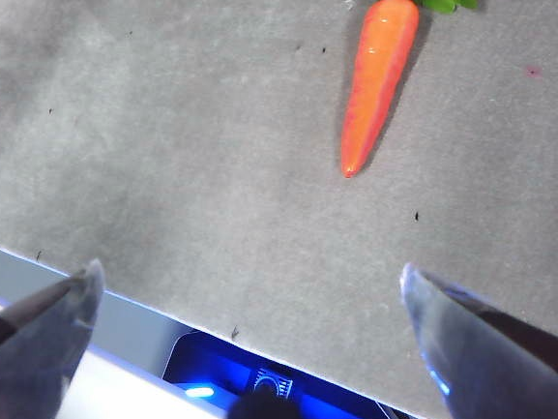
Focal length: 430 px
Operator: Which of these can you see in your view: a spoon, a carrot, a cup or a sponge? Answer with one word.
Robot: Carrot
Operator: i need the depth for the carrot at 379,77
Robot: 32.3 cm.
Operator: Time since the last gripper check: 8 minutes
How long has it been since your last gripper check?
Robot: 8 minutes
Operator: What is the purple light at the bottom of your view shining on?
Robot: The light at the bottom of my view is blue rather than purple, and it shines on the inside of a dark recess.
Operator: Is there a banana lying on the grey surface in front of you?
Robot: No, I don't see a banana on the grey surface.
